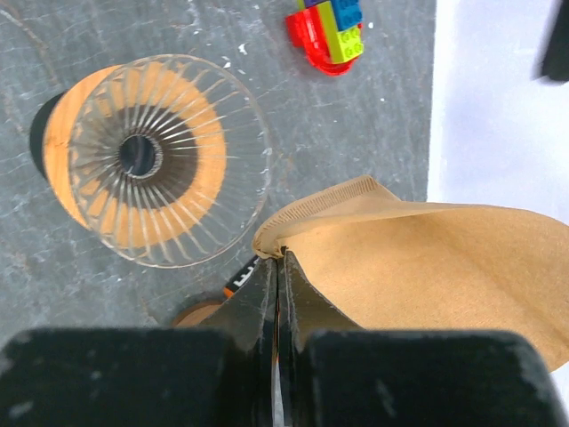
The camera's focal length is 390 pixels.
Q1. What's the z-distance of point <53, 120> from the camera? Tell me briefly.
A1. Approximately 183 mm.

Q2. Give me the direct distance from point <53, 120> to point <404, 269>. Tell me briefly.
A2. I get 177 mm.

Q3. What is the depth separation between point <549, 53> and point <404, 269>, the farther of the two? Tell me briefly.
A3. Point <404, 269> is 51 mm farther back.

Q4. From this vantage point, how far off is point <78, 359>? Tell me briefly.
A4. About 33 mm from the camera.

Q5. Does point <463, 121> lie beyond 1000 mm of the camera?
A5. no

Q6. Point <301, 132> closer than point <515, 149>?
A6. yes

